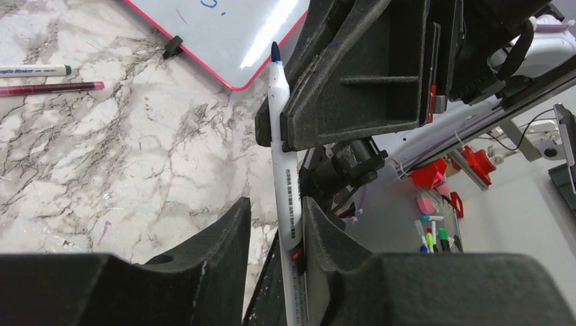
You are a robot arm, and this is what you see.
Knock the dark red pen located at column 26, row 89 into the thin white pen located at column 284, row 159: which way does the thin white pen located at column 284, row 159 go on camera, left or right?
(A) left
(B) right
(B)
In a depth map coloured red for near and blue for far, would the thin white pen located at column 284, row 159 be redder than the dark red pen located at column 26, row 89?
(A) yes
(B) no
(A)
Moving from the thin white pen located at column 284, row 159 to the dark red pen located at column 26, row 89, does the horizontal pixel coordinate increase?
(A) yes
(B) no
(B)
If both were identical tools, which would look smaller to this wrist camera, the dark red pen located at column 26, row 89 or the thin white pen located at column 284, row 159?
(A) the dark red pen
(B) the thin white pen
(A)
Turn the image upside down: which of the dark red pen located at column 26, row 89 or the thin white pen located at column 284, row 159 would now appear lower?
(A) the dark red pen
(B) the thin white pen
(A)
